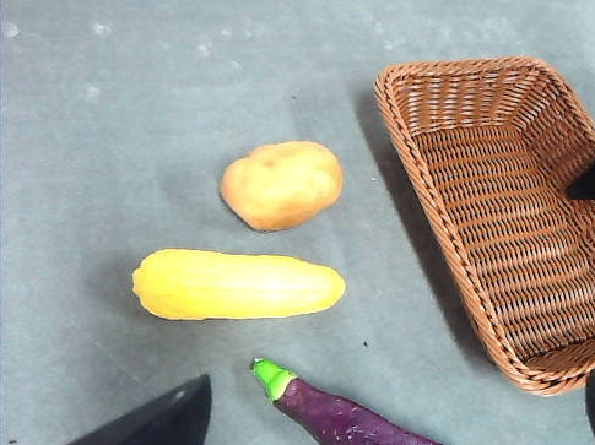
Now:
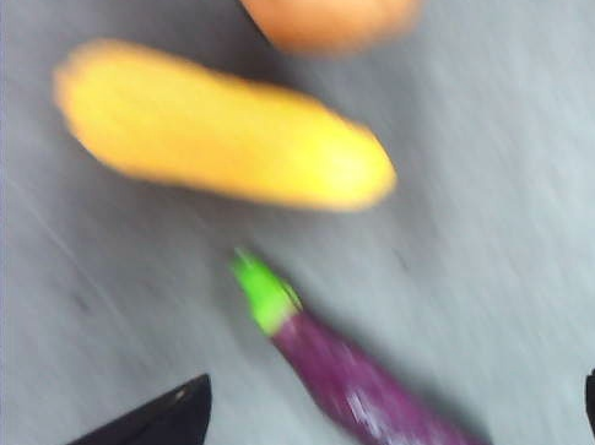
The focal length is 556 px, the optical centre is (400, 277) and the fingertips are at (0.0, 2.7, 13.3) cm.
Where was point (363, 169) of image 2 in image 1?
[327, 287]
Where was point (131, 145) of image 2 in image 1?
[178, 303]
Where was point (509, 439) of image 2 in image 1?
out of view
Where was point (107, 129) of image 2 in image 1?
[164, 294]
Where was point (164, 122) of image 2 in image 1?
[200, 283]
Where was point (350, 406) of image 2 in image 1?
[349, 438]
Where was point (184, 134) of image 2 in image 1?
[212, 287]
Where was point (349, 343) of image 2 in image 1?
[339, 397]
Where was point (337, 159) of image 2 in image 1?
[309, 283]
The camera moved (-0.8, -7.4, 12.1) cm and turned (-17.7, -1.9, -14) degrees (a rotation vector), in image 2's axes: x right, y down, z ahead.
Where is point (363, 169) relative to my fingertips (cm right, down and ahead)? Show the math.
Same point in image 1: (327, 287)
Lens distortion: small
With the camera's turn undone = (327, 287) rotated by (17.7, 1.9, 14) degrees = (364, 96)
Disparity in y = 96 − 169 = -73 px
Pixels from centre = 96 − 277 = -181 px
Depth = (focal length × move down − pixels from centre × move ahead) ÷ disparity = (556 × (-7.4) − (-181) × 12.1) ÷ (-73) = (-4114.4 − (-2190.1)) ÷ (-73) = -1924.3 ÷ (-73) = 26.4 cm
Right of the camera = (x − centre x) × depth ÷ focal length = (363 − 400) × 26.4 ÷ 556 = -1.8 cm
Down from the camera = (y − centre y) × depth ÷ focal length = (169 − 277) × 26.4 ÷ 556 = -5.1 cm
From the fingertips = (right, down, depth) − fingertips = (-1.8, -5.1, 26.4) − (0.0, 2.7, 13.3) = (-1.8, -7.8, 13.1) cm
Is that point where the fingertips would close? no
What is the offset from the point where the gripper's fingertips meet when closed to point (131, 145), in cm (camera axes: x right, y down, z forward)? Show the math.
Same point in image 1: (178, 303)
Lens distortion: small
With the camera's turn undone = (178, 303) rotated by (17.7, 1.9, 14) degrees = (211, 75)
Disparity in x = 211 − 131 = 80 px
Pixels from centre = 211 − 400 = -189 px
Depth = (focal length × move right − pixels from centre × move ahead) ÷ disparity = (556 × (-0.8) − (-189) × 12.1) ÷ 80 = (-444.8 − (-2286.9)) ÷ 80 = 1842.1 ÷ 80 = 23.0 cm
Right of the camera = (x − centre x) × depth ÷ focal length = (131 − 400) × 23.0 ÷ 556 = -11.1 cm
Down from the camera = (y − centre y) × depth ÷ focal length = (145 − 277) × 23.0 ÷ 556 = -5.5 cm
From the fingertips = (right, down, depth) − fingertips = (-11.1, -5.5, 23.0) − (0.0, 2.7, 13.3) = (-11.1, -8.2, 9.7) cm
Is that point where the fingertips would close? no
